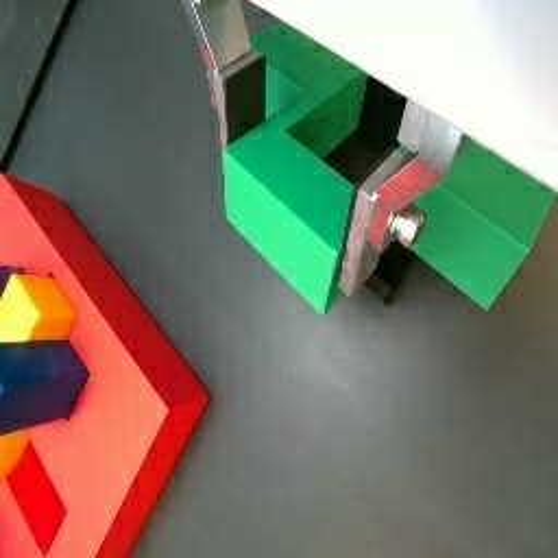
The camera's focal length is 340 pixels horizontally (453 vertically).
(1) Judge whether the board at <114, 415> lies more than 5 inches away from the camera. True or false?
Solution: True.
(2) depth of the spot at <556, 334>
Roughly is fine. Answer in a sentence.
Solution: From the viewpoint of this photo, the spot at <556, 334> is 19 centimetres away.
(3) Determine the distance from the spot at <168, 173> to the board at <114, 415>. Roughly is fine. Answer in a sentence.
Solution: The actual distance between the spot at <168, 173> and the board at <114, 415> is close to 15 centimetres.
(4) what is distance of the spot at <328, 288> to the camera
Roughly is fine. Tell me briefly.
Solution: The spot at <328, 288> sits 14 centimetres from the camera.
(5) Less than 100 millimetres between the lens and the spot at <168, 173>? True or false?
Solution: False.
